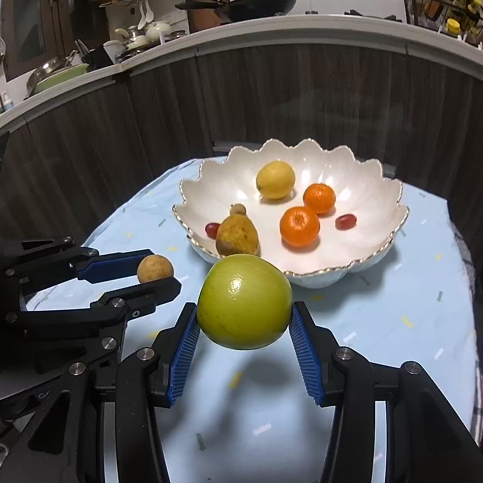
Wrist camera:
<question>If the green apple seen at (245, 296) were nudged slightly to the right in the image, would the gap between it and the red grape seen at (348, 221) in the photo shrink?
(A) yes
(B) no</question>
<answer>(A) yes</answer>
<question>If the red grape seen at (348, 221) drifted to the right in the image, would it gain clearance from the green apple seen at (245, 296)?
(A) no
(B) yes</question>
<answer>(B) yes</answer>
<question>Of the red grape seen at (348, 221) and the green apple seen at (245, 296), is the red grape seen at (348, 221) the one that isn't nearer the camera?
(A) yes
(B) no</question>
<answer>(A) yes</answer>
